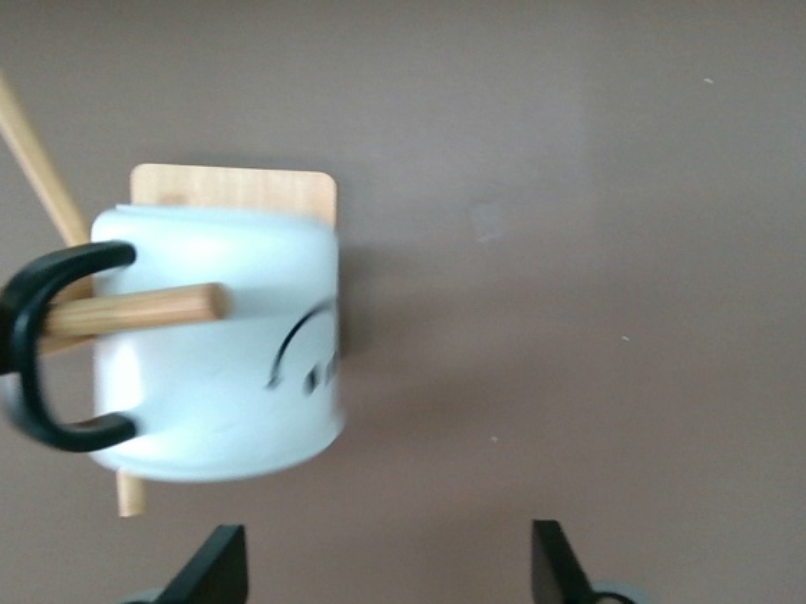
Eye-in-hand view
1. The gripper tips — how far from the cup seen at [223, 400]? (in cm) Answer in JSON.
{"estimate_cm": 8.2}
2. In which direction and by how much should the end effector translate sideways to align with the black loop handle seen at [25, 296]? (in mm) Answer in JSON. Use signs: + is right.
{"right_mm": -102}
